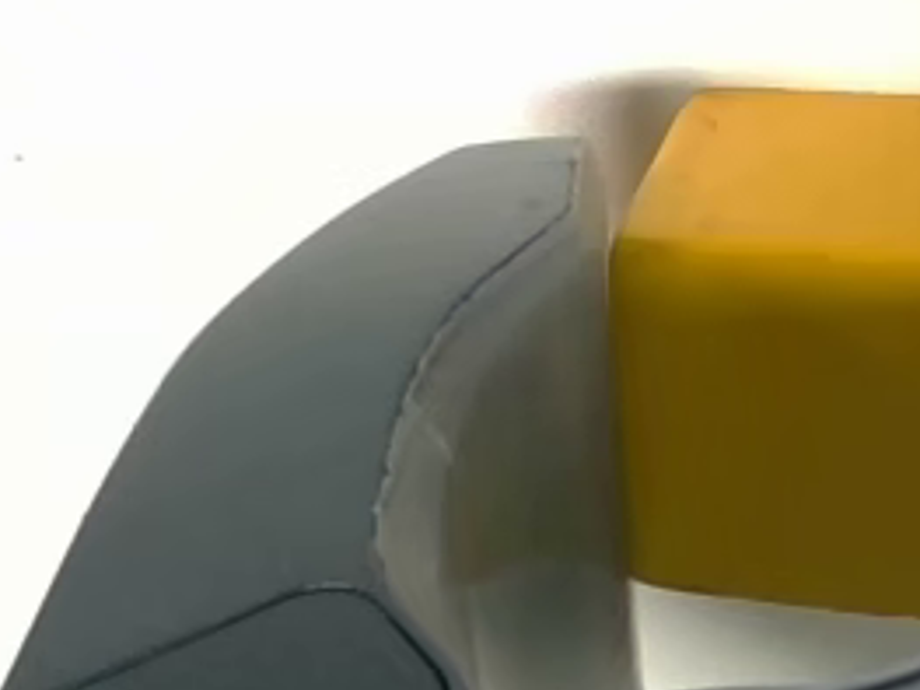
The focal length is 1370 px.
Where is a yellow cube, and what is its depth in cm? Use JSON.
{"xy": [837, 260], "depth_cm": 11.5}
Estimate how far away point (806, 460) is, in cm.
12.1
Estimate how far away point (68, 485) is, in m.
0.211
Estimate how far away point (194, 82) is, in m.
0.171
